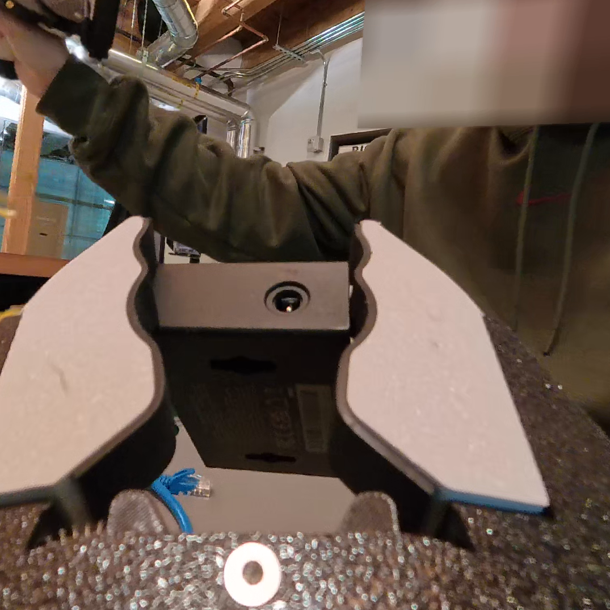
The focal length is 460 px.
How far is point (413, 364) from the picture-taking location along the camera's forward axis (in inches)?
3.27

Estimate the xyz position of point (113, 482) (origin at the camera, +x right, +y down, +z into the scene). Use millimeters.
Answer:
(-28, 25, 66)

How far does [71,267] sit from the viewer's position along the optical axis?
0.320ft

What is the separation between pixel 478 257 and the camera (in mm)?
439

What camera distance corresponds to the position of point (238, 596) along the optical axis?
5.1 centimetres

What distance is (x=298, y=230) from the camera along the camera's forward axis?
1.774ft

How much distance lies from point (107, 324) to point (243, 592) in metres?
0.052

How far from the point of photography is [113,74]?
330.0 centimetres

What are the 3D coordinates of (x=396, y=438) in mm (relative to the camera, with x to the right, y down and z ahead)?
(13, 19, 72)

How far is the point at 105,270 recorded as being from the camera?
98mm

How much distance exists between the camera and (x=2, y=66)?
0.423 m

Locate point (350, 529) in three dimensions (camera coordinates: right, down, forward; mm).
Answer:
(5, 27, 61)

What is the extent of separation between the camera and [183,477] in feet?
1.066
